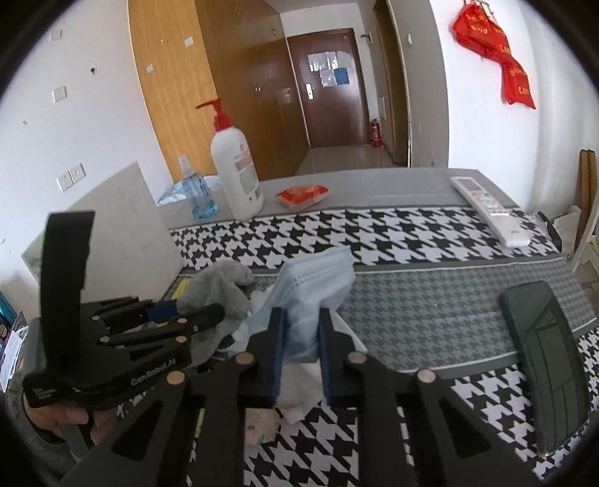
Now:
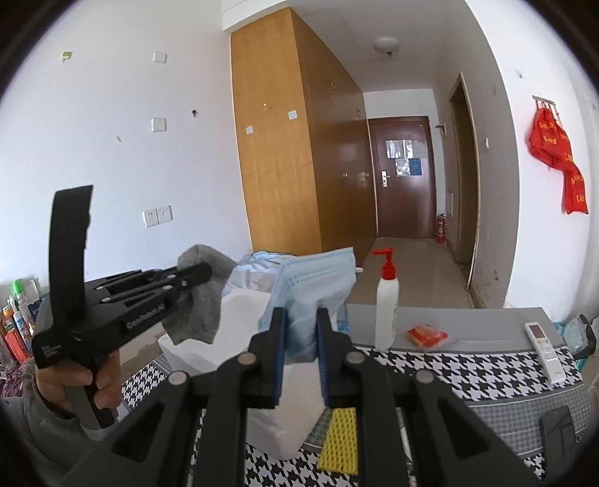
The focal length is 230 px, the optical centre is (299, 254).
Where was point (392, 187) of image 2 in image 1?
[319, 99]
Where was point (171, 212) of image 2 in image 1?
[83, 169]
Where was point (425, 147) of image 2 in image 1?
[351, 57]
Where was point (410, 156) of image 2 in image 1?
[335, 66]
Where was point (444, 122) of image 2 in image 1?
[370, 31]
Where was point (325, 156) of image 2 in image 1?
[230, 72]
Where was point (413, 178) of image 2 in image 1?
[341, 87]
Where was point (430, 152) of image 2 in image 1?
[357, 61]
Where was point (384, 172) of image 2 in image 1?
[308, 85]
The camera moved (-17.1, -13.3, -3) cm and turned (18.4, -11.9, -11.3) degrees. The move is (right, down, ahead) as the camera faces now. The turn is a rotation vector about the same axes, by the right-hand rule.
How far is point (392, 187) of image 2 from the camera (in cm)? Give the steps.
Same point in image 1: (319, 99)
Lens distortion: too large to triangulate
Depth by eye ≈ 342.6 cm
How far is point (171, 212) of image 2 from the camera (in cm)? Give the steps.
Same point in image 1: (83, 169)
Lens distortion: too large to triangulate
Depth by eye ≈ 113.8 cm
